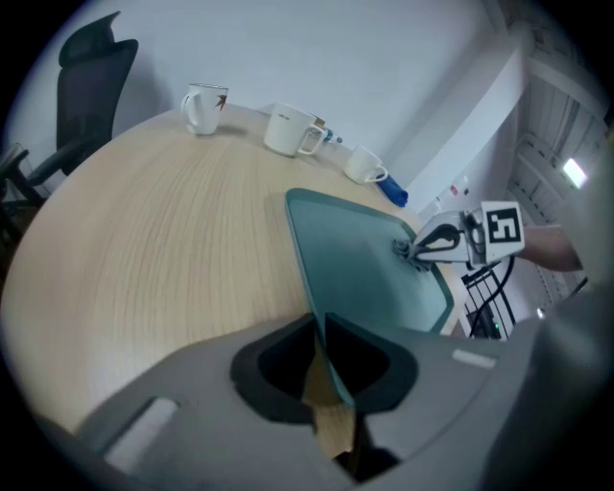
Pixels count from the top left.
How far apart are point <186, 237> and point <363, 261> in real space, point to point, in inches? I get 7.6 inches.
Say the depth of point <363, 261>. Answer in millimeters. 182 millimeters, roughly.
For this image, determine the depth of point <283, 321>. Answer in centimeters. It's 9.9 centimeters away.
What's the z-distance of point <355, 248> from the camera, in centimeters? It's roughly 18.9 centimeters from the lens.
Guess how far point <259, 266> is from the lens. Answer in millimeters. The depth is 117 millimeters.
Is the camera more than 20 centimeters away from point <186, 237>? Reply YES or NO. NO
